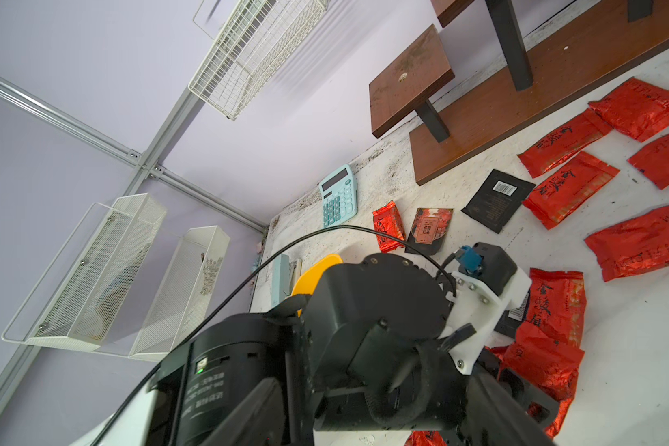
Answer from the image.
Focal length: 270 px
Estimate how far from the lens the barcode label seen at (503, 188) is. Give it in cm.
44.1 centimeters
How far is the barcode label seen at (503, 188) away from the red sachet seen at (584, 174)? Give it in cm.
10.6 centimeters
I'm curious how wide the red sachet seen at (584, 174) is. Give it in cm.
5.2 centimeters
